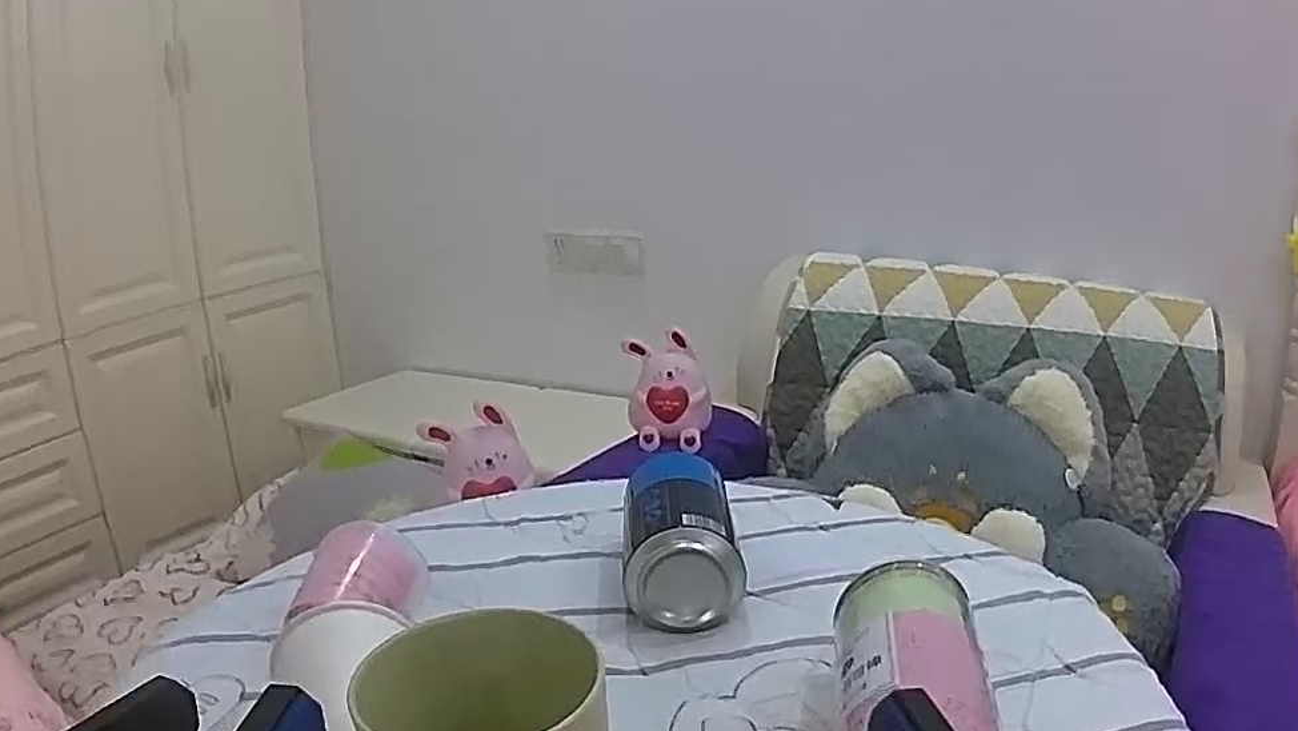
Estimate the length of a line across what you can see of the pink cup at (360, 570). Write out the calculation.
True size ≈ 6.5 cm
Opposite edges: (306, 571), (426, 570)
Apparent size = √((426 − 306)² + (571 − 570)²) = 120 px
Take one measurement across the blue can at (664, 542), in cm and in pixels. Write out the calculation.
True size ≈ 5.8 cm
Opposite edges: (625, 542), (736, 542)
Apparent size = 736 − 625 = 111 px
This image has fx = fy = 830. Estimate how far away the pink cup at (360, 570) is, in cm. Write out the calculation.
Distance from the camera = focal length × true size / apparent size = 830 × 6.5 / 120 = 45.0 cm
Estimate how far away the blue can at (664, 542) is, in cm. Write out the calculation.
Distance from the camera = focal length × true size / apparent size = 830 × 5.8 / 111 = 43.4 cm
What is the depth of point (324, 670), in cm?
31.6
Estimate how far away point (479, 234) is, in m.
1.78
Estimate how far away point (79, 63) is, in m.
1.48
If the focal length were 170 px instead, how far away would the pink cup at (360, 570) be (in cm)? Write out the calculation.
Distance from the camera = focal length × true size / apparent size = 170 × 6.5 / 120 = 9.2 cm
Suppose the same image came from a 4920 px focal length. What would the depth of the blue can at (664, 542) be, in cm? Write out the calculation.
Distance from the camera = focal length × true size / apparent size = 4920 × 5.8 / 111 = 257.1 cm
